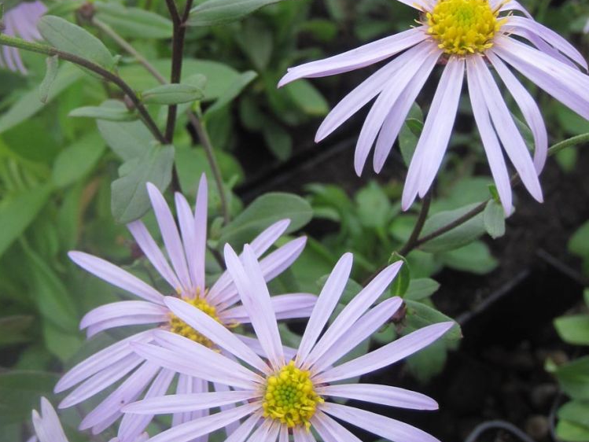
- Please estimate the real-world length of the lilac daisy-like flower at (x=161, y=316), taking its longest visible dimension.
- around 4.3 cm
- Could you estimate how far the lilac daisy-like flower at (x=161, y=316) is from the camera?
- around 20.8 cm
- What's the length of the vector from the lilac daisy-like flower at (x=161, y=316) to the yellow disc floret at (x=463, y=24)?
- around 6.4 cm
